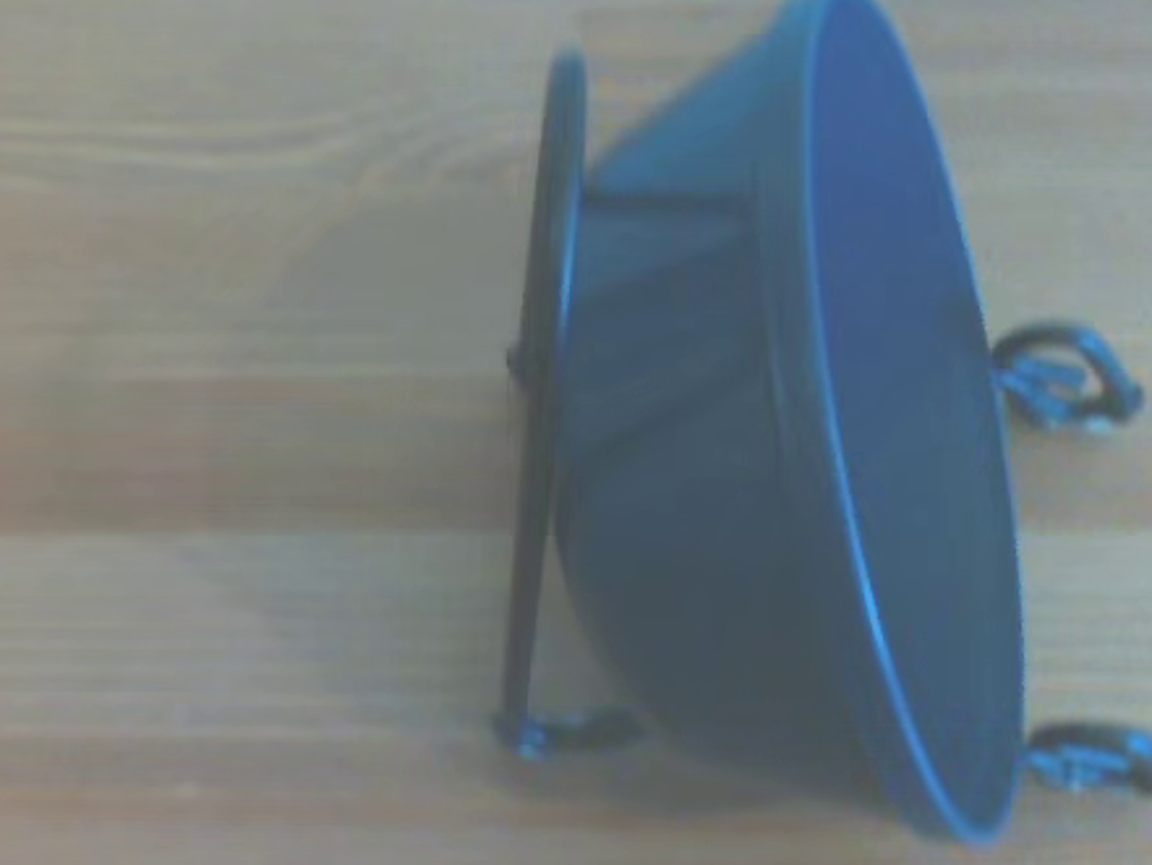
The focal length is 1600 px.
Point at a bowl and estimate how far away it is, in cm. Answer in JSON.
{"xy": [787, 416], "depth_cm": 19.8}
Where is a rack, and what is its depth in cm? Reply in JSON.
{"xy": [544, 403], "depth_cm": 22.2}
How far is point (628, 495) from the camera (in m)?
0.219
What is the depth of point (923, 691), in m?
0.286
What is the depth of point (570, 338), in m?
0.225
